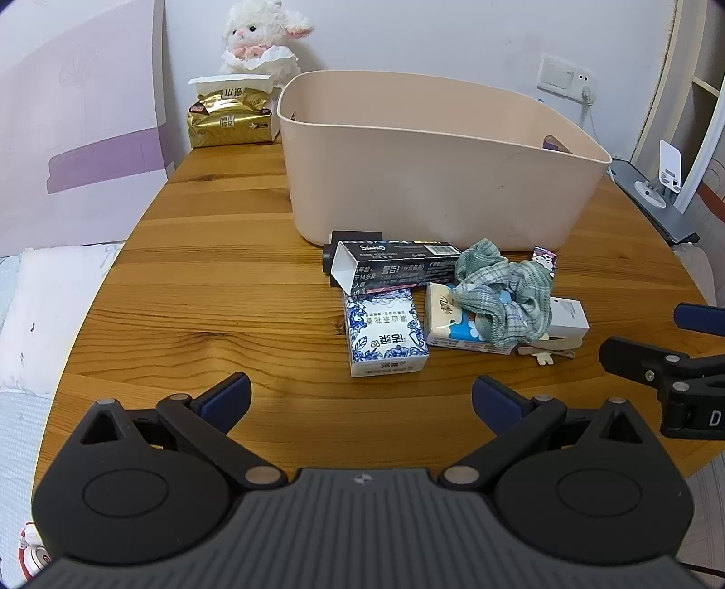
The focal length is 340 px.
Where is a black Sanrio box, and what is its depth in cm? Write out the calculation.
Location: (394, 267)
Endpoints: (395, 241), (395, 289)
Size in the image = 289 - 241 = 48 px
Real size: about 3.4 cm
Depth = focal length * real size / size in the image = 340 * 3.4 / 48 = 24.1 cm
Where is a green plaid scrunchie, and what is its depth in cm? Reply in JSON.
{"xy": [503, 295], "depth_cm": 21.5}
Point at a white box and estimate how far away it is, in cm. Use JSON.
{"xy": [568, 314], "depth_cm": 24.0}
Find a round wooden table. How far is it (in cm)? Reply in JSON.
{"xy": [217, 290], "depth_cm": 25.7}
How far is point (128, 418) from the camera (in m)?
0.072
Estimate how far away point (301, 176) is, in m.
0.231
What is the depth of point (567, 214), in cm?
26.2
